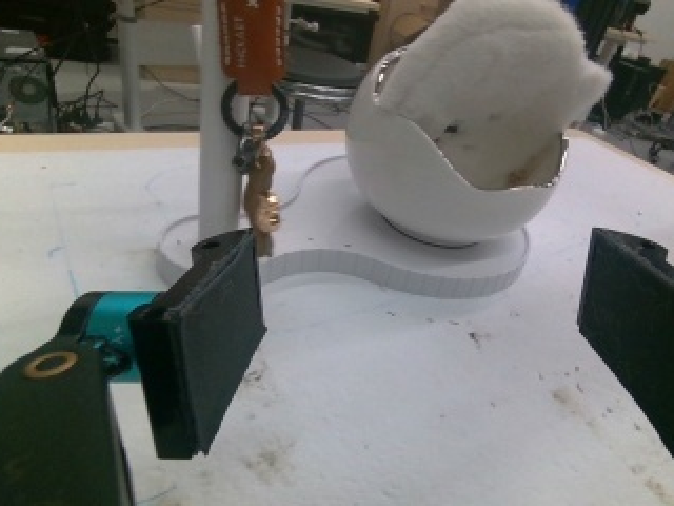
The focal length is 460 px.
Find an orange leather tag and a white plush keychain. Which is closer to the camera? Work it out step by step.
Orange leather tag: at (262, 57), depth ≈ 18.1 cm
White plush keychain: at (493, 81), depth ≈ 24.1 cm
Compare the depths: 18.1 < 24.1
Closer: orange leather tag
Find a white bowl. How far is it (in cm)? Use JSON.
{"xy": [451, 213], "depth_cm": 25.6}
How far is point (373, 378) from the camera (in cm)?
21.0
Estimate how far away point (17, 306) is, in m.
0.197
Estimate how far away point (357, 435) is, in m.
0.184
